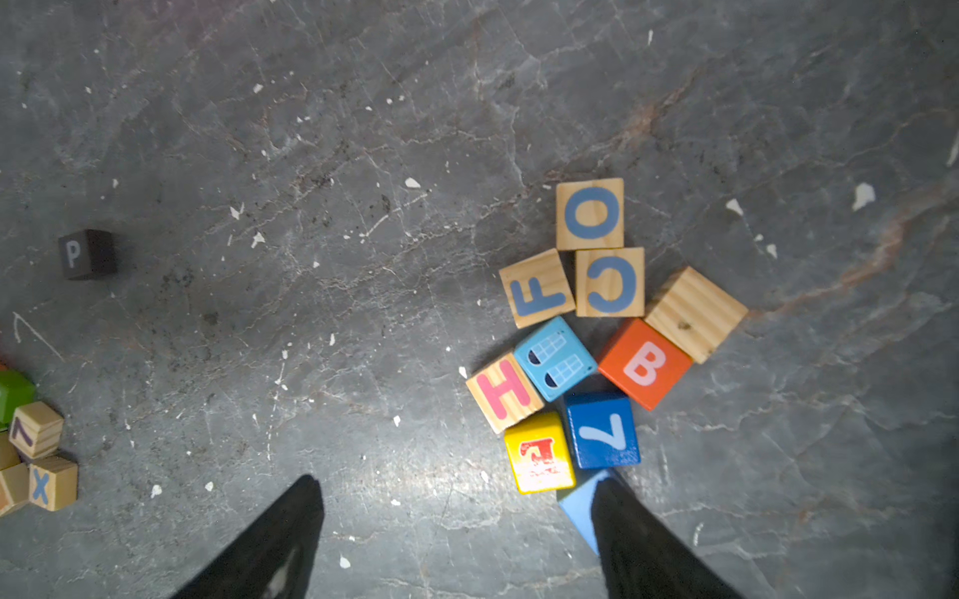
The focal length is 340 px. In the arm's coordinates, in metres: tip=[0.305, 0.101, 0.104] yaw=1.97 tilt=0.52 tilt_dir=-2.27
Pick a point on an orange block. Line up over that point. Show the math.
Orange block: at (641, 360)
Where the gripper would land: (502, 404)
Gap right in the image ≈ 0.064 m
Gap up in the image ≈ 0.025 m
Image right, in the arm's axes = (cos(yaw), sin(yaw)) = (cos(1.97), sin(1.97)) = (-0.389, 0.921)
Image up, in the arm's axes = (-sin(yaw), cos(yaw)) = (-0.921, -0.389)
Move = gap right × image right + gap up × image up = 0.064 × (-0.389, 0.921) + 0.025 × (-0.921, -0.389) = (-0.048, 0.049) m
Target = tip + move = (0.305, 0.101) + (-0.048, 0.049) = (0.257, 0.150) m
Distance to move = √((-0.048)² + 0.049²) = 0.069 m
Already lined up (within 0.02 m)? 0.069 ≥ 0.02, so no
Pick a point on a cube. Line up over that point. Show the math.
Cube: at (537, 448)
Where the gripper would land: (502, 404)
Gap right in the image ≈ 0.018 m
Gap up in the image ≈ -0.017 m
Image right, in the arm's axes = (cos(yaw), sin(yaw)) = (cos(1.97), sin(1.97)) = (-0.389, 0.921)
Image up, in the arm's axes = (-sin(yaw), cos(yaw)) = (-0.921, -0.389)
Move = gap right × image right + gap up × image up = 0.018 × (-0.389, 0.921) + (-0.017) × (-0.921, -0.389) = (0.009, 0.023) m
Target = tip + move = (0.305, 0.101) + (0.009, 0.023) = (0.314, 0.124) m
Distance to move = √(0.009² + 0.023²) = 0.025 m
Already lined up (within 0.02 m)? 0.025 ≥ 0.02, so no
